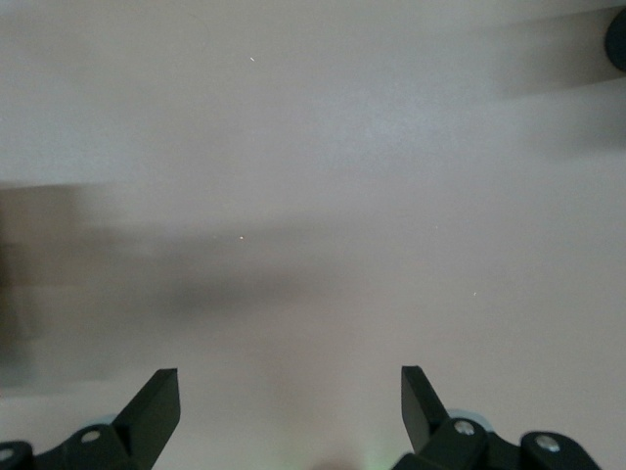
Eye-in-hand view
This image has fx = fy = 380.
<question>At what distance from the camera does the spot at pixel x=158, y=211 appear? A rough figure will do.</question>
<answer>62 cm from the camera.</answer>
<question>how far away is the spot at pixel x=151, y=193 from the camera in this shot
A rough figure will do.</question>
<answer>I'd say 61 cm.</answer>
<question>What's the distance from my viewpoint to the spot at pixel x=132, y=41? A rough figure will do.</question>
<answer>Close to 57 cm.</answer>
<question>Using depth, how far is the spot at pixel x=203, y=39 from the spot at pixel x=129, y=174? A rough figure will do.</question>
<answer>My estimate is 24 cm.</answer>
